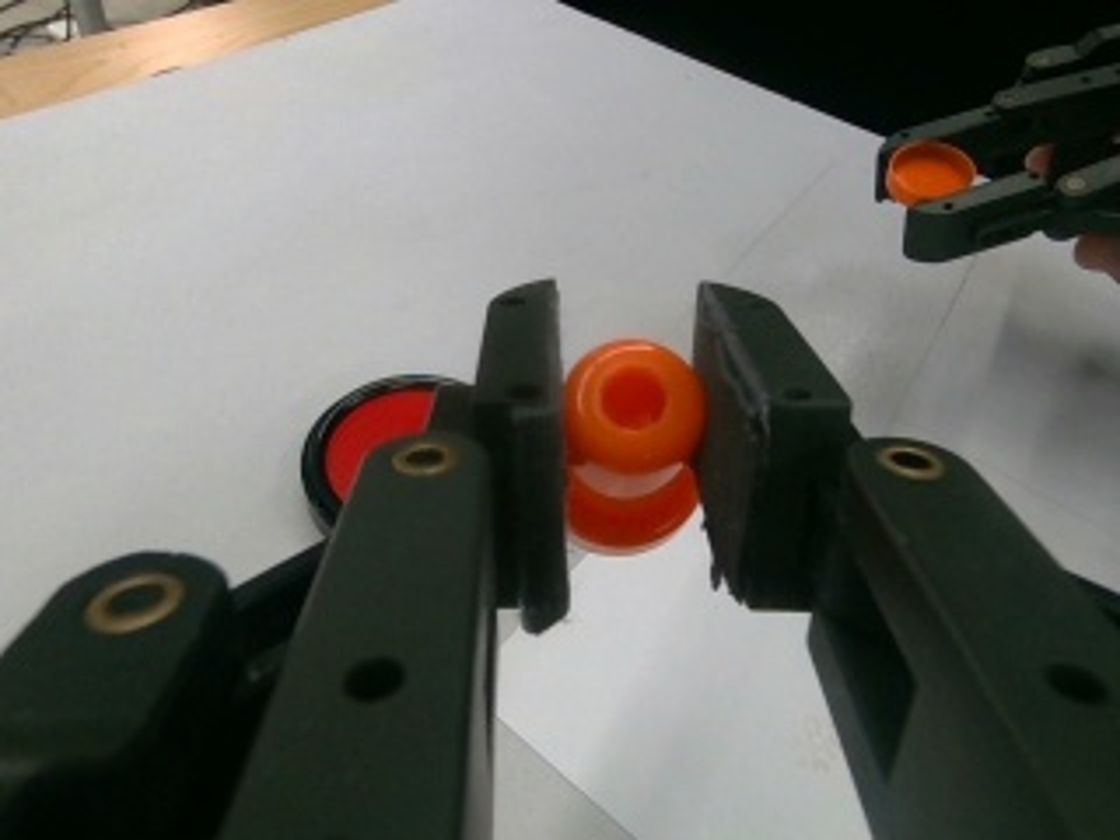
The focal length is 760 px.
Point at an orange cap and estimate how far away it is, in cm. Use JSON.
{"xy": [932, 169], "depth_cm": 25.3}
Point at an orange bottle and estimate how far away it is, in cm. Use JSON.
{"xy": [631, 442], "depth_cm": 9.7}
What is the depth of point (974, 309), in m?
0.35
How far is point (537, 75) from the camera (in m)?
0.45
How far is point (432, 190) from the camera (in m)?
0.35
